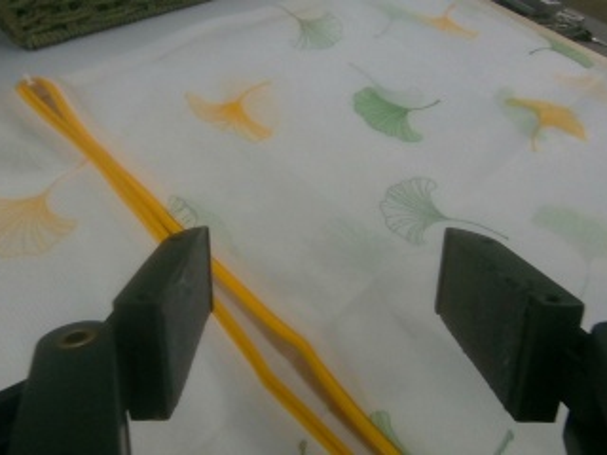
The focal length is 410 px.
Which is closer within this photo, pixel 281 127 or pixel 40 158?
pixel 40 158

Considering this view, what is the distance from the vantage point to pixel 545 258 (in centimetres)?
20.4

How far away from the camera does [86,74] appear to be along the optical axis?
236mm

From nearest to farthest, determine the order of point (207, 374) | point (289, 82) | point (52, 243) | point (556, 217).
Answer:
point (207, 374)
point (52, 243)
point (556, 217)
point (289, 82)

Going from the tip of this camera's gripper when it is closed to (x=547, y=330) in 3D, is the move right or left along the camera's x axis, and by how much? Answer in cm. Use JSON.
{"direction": "right", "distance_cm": 3.7}

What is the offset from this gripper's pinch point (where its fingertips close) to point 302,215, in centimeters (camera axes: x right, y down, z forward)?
(-0.5, -1.4, 8.3)

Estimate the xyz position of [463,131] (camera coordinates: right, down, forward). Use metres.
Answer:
(0.099, -0.059, 0.257)

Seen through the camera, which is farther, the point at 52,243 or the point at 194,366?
the point at 52,243

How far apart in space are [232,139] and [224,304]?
0.098 m

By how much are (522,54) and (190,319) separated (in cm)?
35.5

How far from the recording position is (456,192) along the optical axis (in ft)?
0.731

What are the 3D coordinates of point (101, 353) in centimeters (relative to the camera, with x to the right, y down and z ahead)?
(-3.1, 1.9, 6.1)

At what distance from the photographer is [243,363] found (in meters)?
0.146

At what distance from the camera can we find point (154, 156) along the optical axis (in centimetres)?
20.4

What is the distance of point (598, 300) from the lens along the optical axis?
0.192 m

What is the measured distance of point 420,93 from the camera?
0.276m

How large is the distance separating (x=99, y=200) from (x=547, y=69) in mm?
333

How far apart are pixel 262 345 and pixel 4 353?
0.090 m

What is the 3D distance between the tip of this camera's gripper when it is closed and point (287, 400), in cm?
5.9

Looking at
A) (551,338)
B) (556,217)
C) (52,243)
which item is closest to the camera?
(551,338)

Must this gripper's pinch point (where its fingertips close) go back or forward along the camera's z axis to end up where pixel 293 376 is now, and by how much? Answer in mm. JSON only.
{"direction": "forward", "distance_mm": 34}

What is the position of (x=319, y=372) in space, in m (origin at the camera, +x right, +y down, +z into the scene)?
(0.006, 0.052, 0.148)

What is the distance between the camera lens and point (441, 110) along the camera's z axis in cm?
26.7

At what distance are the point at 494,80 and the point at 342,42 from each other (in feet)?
0.370

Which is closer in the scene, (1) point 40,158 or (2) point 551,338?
(2) point 551,338

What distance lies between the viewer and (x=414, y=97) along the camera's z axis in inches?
10.69

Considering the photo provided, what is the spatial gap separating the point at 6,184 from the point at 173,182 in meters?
0.073
